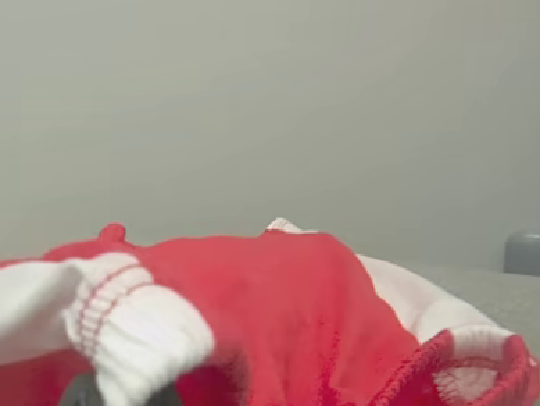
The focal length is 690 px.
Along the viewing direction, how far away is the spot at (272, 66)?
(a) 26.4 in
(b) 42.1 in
(a) 26.4 in
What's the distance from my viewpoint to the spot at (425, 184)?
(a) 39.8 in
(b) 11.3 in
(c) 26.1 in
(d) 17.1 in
(c) 26.1 in
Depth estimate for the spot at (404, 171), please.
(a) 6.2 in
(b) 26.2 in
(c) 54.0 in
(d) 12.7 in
(b) 26.2 in
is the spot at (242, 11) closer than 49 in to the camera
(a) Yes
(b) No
(a) Yes
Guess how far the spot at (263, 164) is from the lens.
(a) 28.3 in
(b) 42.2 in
(a) 28.3 in
